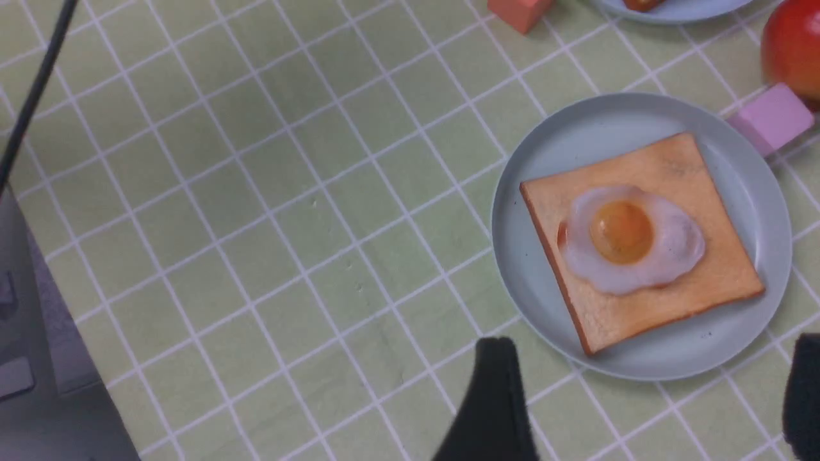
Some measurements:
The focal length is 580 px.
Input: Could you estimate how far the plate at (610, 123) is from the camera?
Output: Estimated at 40.1 centimetres.
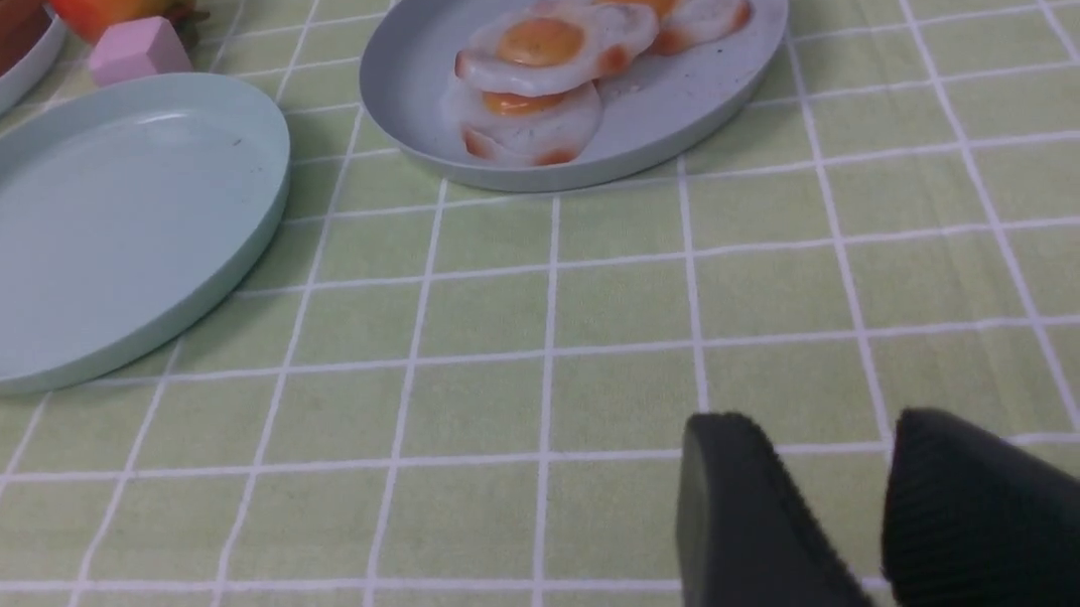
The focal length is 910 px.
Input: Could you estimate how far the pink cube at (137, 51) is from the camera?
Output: Estimated at 45.2 centimetres.
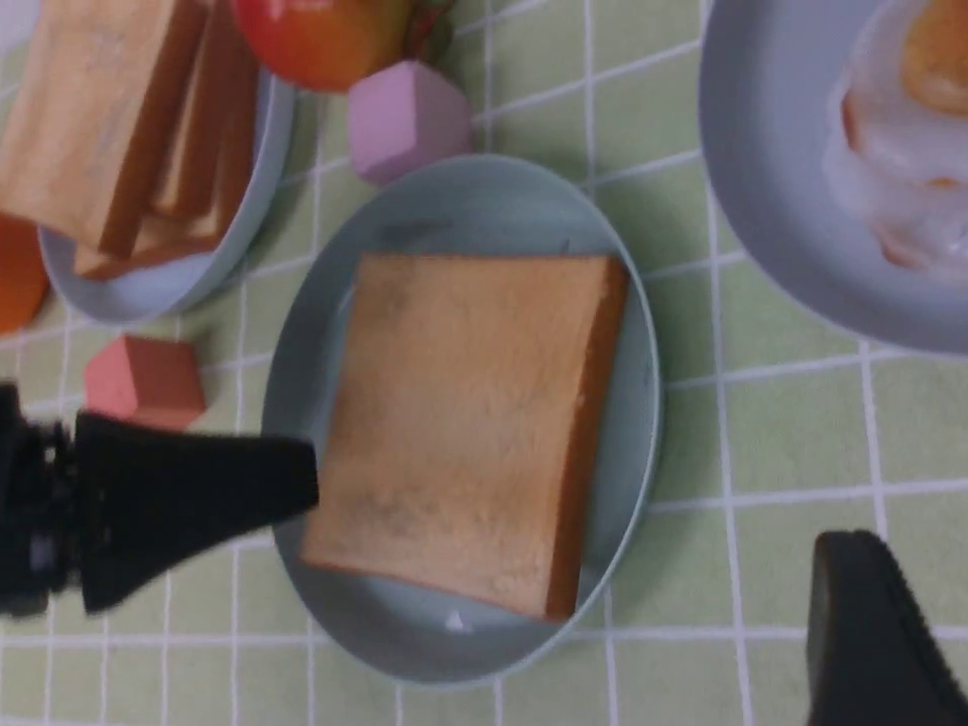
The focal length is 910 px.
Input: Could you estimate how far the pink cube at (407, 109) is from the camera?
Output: Estimated at 34.9 centimetres.
